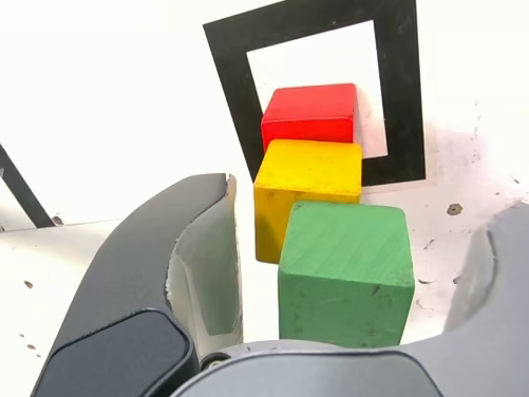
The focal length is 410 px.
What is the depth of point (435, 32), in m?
0.18
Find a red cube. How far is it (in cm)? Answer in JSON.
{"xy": [310, 115], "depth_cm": 18.0}
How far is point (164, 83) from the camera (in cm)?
22.9
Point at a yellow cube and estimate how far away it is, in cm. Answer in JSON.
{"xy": [306, 167], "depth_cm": 16.1}
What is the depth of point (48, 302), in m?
0.39
